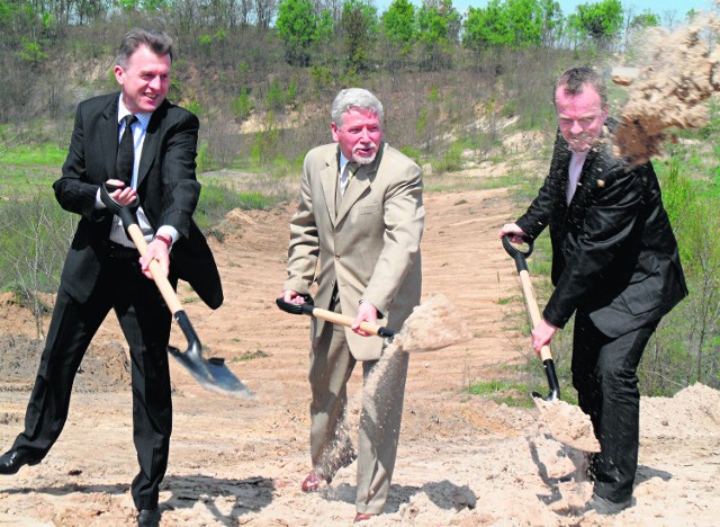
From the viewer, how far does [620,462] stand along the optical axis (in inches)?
191

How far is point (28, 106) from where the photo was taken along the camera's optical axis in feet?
153

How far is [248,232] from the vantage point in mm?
21188

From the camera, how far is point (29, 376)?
30.1 feet

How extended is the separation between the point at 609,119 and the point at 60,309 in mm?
2652

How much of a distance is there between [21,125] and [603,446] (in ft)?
134

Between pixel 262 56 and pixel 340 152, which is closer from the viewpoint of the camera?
pixel 340 152

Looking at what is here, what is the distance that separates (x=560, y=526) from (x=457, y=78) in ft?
174

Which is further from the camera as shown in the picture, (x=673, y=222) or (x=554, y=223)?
(x=673, y=222)

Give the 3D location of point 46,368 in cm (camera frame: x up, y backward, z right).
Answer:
(-48, -455, -143)

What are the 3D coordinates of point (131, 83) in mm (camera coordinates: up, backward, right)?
(776, -4328, -991)

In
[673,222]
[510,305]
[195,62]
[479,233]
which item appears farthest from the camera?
[195,62]

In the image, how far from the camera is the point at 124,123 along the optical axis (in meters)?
4.42

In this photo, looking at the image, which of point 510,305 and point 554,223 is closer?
point 554,223

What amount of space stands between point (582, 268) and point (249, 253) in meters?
14.6

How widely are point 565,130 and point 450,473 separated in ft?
7.14

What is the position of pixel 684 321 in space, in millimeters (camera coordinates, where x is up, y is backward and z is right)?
(-477, -8242, 2674)

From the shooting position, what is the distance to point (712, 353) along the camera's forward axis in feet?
25.7

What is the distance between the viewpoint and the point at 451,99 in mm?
51094

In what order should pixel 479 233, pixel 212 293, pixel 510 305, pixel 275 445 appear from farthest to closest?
pixel 479 233
pixel 510 305
pixel 275 445
pixel 212 293

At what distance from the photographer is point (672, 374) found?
808 centimetres

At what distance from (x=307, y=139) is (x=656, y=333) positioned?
1355 inches

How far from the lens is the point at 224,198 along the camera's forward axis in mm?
24516
